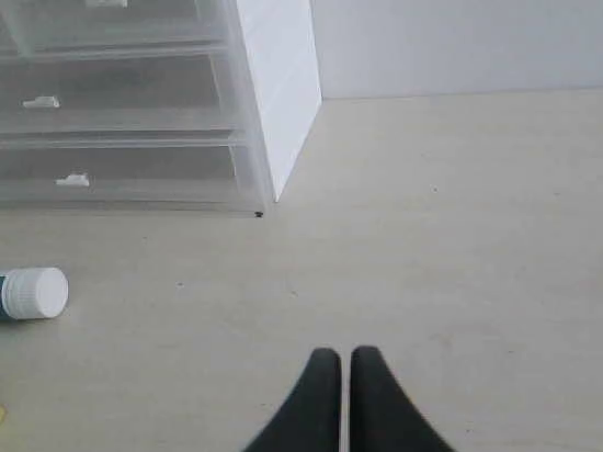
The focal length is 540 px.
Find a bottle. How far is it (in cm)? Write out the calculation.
Location: (33, 293)
Edges: (33, 269), (33, 318)
Size in the image = 318 - 269 = 49 px
Physical size ≈ 3.5 cm
Depth = focal length · physical size / size in the image = 540 · 3.5 / 49 = 38.6 cm
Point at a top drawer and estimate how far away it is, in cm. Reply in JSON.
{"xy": [52, 24], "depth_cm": 41.3}
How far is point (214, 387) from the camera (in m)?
0.33
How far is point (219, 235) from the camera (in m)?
0.45
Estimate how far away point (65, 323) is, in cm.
38.7
